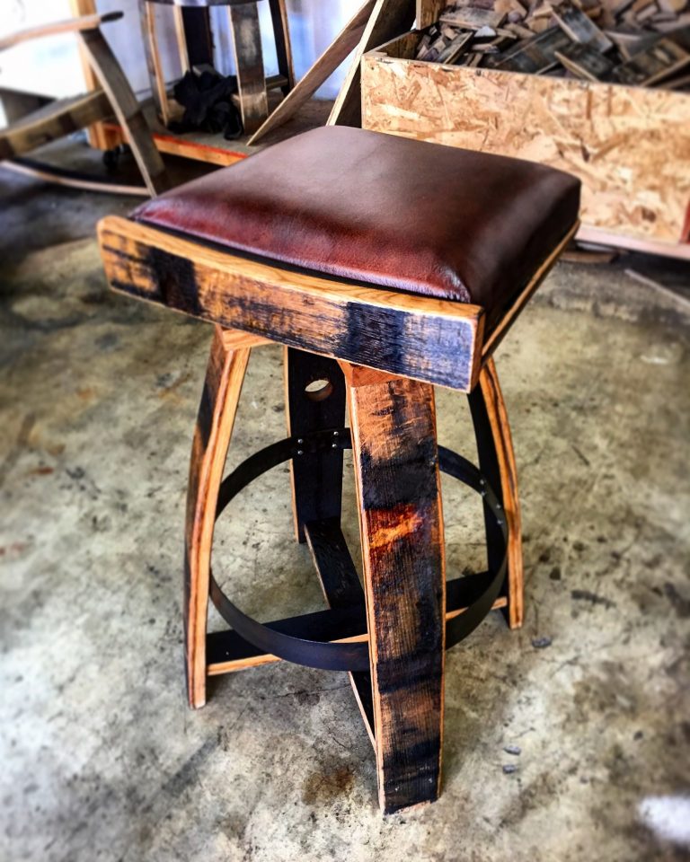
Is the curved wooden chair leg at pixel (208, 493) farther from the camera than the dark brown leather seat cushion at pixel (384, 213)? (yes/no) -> yes
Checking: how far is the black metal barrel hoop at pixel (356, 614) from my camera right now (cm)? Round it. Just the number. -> 164
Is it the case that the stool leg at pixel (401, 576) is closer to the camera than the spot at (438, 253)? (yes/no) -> no
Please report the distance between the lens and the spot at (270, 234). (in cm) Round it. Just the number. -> 124
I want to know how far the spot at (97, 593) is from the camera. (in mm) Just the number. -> 1953
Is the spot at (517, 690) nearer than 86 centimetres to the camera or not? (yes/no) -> no
